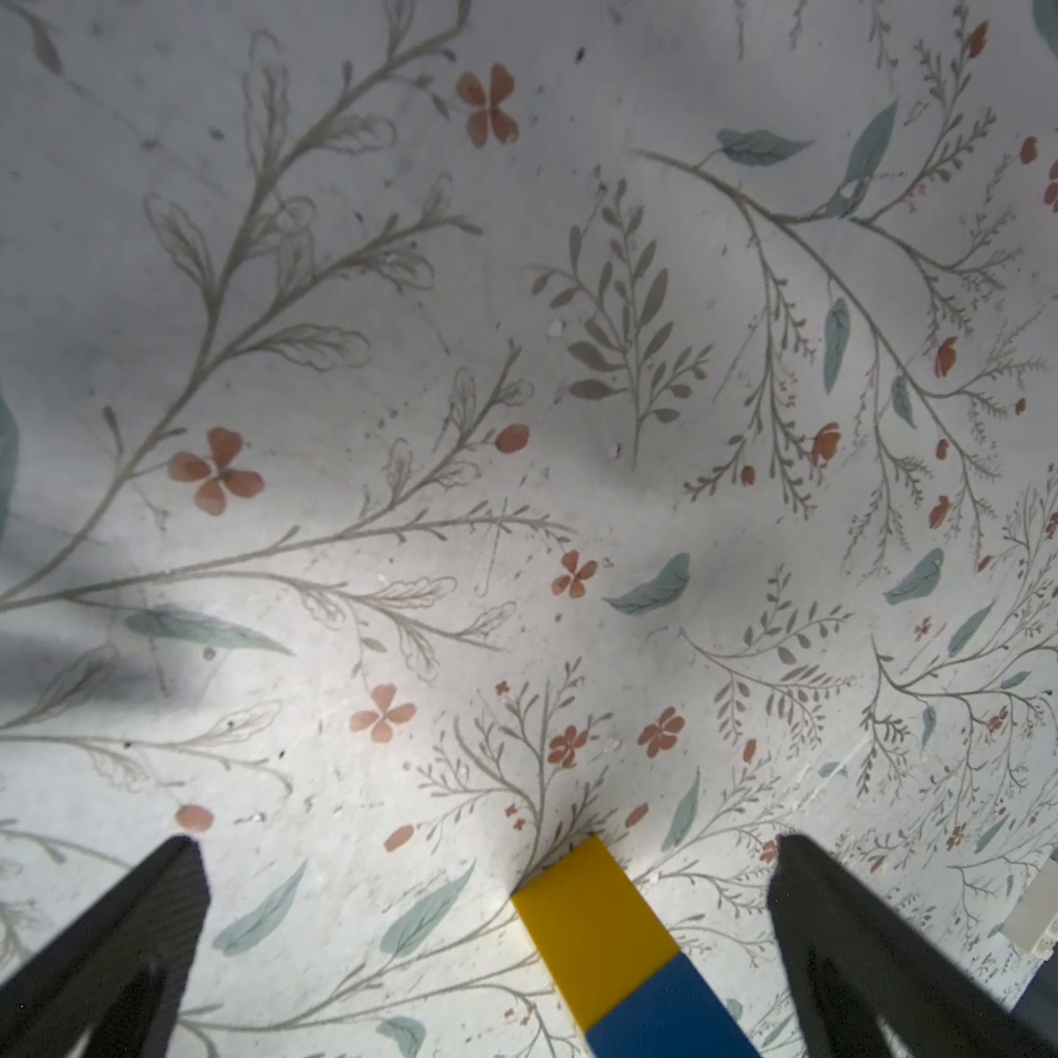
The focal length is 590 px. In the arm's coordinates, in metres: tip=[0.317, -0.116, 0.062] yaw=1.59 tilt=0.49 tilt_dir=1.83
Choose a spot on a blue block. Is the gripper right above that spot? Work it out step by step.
Blue block: pixel (674, 1019)
Spot straight below the gripper: (387, 700)
Gap right in the image ≈ 0.050 m
Gap up in the image ≈ -0.070 m
Image right, in the arm's axes = (cos(yaw), sin(yaw)) = (cos(1.59), sin(1.59)) = (-0.019, 1.000)
Image up, in the arm's axes = (-sin(yaw), cos(yaw)) = (-1.000, -0.019)
Move = gap right × image right + gap up × image up = 0.050 × (-0.019, 1.000) + (-0.070) × (-1.000, -0.019) = (0.069, 0.051) m
Target = tip + move = (0.317, -0.116) + (0.069, 0.051) = (0.386, -0.065) m
Length of the move = √(0.069² + 0.051²) = 0.086 m
Lined up (within 0.02 m)? 0.086 ≥ 0.02, so no
